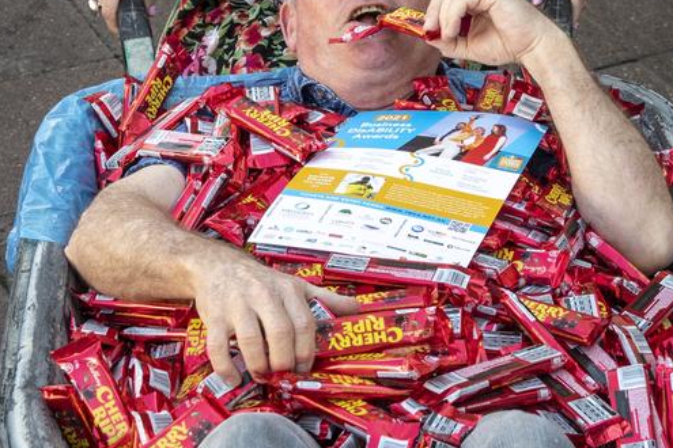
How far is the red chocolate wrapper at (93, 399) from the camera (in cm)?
271.7
